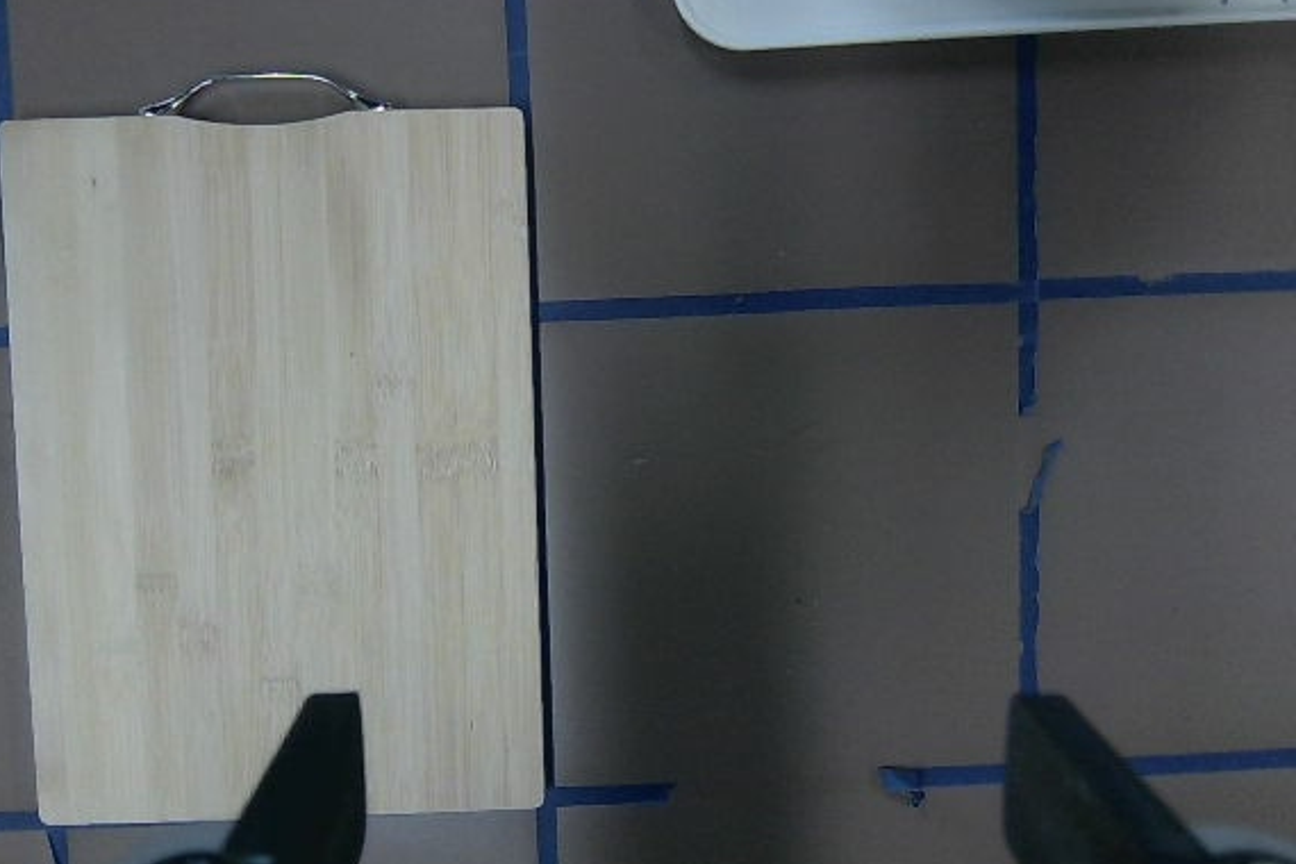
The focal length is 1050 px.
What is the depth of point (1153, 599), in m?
0.508
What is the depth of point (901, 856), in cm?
51.9
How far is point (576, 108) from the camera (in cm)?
49.6
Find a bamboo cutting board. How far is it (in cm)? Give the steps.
Location: (273, 349)
Endpoints: (261, 128), (284, 728)
Size in pixels = √((284 - 261)² + (728 - 128)²) = 600 px
Actual size ≈ 28.1 cm
Depth = focal length × actual size / size in pixels = 1050 × 28.1 / 600 = 49.2 cm
